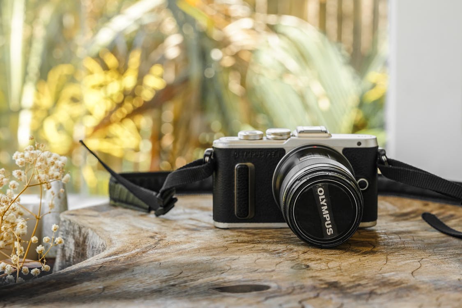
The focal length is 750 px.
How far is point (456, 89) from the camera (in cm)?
70.7
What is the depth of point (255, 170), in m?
0.55
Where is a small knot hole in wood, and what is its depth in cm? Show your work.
Position in the image: (242, 288)
Edge pixels: (214, 289), (270, 287)
Size in the image = sqrt((270 - 214)^2 + (289 - 287)^2) = 56 px
Physical size: about 3.2 cm
Depth = focal length * physical size / size in the image = 750 * 3.2 / 56 = 42.9 cm
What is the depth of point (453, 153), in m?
0.72
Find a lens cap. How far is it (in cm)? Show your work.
Position in the image: (325, 213)
Edge pixels: (292, 212), (357, 214)
Size in the image = sqrt((357 - 292)^2 + (214 - 212)^2) = 65 px
Physical size: about 4.3 cm
Depth = focal length * physical size / size in the image = 750 * 4.3 / 65 = 49.6 cm
